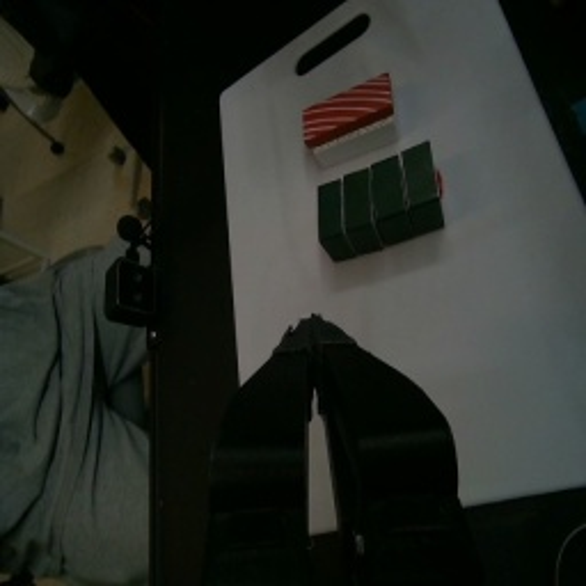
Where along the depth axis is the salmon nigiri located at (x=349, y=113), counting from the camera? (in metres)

Somewhere near 0.306 metres.

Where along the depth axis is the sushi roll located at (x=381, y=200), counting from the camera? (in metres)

Somewhere near 0.264 metres.

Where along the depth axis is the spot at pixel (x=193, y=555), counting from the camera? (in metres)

Somewhere near 0.304 metres.

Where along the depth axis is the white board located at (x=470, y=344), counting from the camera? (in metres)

Somewhere near 0.247 metres.

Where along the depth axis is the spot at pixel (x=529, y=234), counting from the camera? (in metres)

Somewhere near 0.247 metres.

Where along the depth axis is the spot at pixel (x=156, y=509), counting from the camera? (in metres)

Somewhere near 0.334 metres.

